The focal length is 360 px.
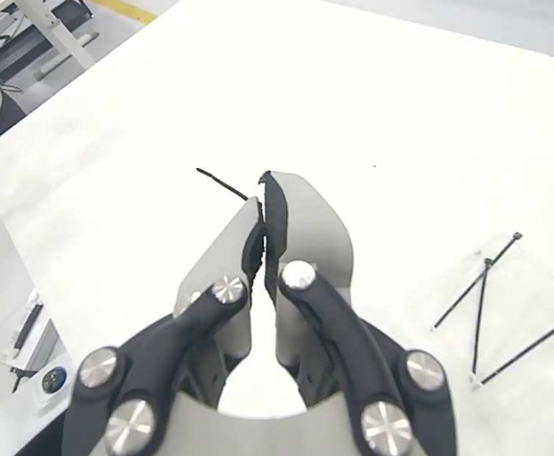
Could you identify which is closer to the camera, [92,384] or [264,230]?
[92,384]

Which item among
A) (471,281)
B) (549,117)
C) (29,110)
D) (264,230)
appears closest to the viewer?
(264,230)

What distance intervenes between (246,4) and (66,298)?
1.749ft

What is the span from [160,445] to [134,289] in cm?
32.3

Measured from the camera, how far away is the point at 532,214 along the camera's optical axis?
0.293m

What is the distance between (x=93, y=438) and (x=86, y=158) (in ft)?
1.630

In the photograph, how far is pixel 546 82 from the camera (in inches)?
13.33

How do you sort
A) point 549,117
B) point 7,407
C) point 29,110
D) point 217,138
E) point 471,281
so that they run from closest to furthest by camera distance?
point 471,281 < point 549,117 < point 217,138 < point 7,407 < point 29,110

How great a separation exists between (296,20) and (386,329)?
1.507 feet

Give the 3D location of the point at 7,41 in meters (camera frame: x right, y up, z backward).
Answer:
(-1.729, 1.210, -1.991)

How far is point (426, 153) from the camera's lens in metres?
0.342

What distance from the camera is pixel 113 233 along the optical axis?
40.1 cm

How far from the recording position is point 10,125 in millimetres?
1449

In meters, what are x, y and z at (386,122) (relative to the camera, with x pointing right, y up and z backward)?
(0.127, 0.122, -0.371)

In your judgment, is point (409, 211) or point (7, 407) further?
point (7, 407)

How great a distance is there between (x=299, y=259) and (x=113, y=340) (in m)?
0.315

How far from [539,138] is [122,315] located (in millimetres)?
450

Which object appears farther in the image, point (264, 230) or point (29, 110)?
point (29, 110)

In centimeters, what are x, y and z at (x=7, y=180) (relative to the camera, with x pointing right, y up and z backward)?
(-41.3, 7.5, -49.5)

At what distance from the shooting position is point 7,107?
1442mm

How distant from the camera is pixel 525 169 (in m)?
0.310

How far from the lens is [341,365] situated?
0.071 metres

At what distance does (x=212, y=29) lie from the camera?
536 millimetres
